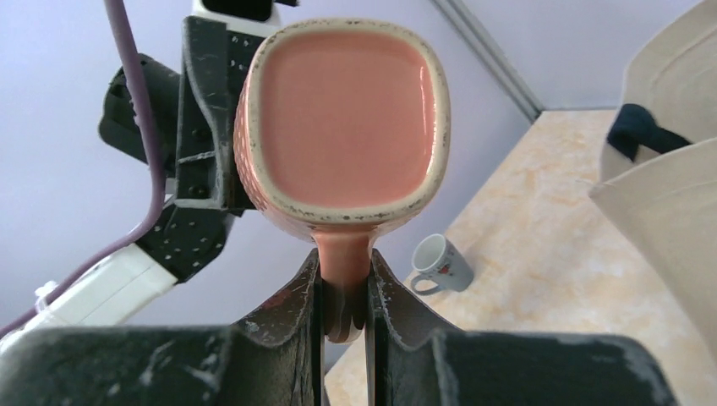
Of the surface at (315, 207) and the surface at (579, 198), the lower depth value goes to the surface at (315, 207).
